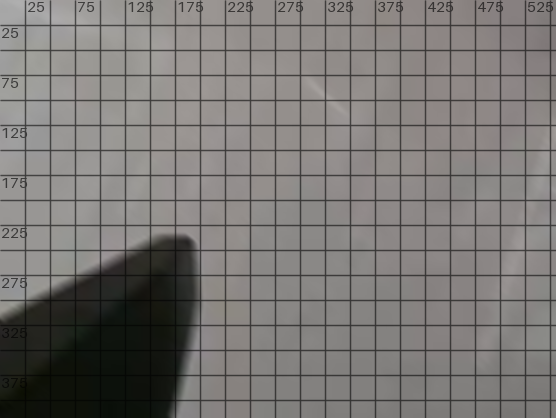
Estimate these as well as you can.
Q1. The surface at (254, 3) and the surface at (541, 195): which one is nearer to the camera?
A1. The surface at (541, 195).

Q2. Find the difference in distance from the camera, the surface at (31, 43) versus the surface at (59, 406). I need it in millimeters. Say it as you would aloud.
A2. One hundred ninety-six millimetres.

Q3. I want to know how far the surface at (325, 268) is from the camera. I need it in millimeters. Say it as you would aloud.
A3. Two hundred twenty-eight millimetres.

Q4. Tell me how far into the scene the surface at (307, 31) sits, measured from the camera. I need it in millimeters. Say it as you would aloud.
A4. Two hundred forty-six millimetres.

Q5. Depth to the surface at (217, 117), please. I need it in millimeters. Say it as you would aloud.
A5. Two hundred forty-eight millimetres.

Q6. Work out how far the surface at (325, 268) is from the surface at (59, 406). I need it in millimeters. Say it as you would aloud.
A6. One hundred fifty-six millimetres.

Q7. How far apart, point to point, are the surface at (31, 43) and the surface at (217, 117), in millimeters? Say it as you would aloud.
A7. Seventy-one millimetres.

